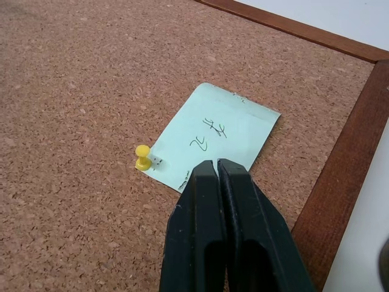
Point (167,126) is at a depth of 13.4 centimeters.
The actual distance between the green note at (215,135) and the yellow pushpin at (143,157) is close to 4.1 centimeters.
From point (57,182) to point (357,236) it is 14.3 centimeters.
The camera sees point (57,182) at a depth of 11.4 centimeters.
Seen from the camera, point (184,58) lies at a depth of 16.8 centimeters.
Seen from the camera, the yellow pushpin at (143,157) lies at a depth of 11.3 centimeters.
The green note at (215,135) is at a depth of 13.0 centimeters.
